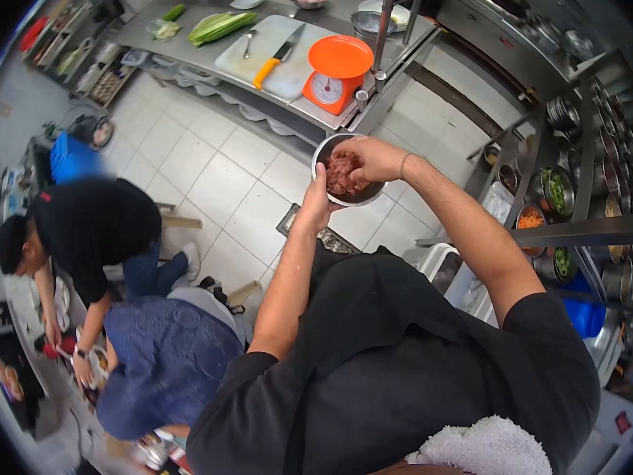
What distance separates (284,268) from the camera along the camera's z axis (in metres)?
0.462

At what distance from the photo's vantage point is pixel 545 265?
1.914ft

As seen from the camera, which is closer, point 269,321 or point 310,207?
point 269,321

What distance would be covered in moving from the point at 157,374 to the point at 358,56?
942 millimetres

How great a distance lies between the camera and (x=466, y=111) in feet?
4.826

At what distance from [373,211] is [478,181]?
2.201 feet

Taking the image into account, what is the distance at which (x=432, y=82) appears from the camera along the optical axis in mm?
1469

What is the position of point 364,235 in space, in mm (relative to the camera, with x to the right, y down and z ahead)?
(290, -13, 1459)

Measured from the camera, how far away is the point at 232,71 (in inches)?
25.92

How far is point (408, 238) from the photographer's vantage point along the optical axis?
1454mm

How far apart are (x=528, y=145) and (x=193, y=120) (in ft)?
7.254

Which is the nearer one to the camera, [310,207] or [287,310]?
[287,310]

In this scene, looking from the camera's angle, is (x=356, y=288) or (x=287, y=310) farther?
(x=287, y=310)

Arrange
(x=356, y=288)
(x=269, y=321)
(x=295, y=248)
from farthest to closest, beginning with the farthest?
(x=295, y=248) > (x=269, y=321) > (x=356, y=288)

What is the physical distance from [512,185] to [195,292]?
1487 millimetres

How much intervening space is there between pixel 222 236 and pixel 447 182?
1423 mm

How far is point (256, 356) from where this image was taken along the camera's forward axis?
1.122 feet

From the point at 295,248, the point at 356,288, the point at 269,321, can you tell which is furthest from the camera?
the point at 295,248

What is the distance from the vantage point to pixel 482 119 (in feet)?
4.824

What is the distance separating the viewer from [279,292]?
44.4 centimetres

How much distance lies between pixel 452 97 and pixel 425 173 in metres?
1.754

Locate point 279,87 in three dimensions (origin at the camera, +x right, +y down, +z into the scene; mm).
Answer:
(-119, -462, 644)

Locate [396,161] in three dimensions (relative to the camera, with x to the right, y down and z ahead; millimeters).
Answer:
(130, -125, 367)
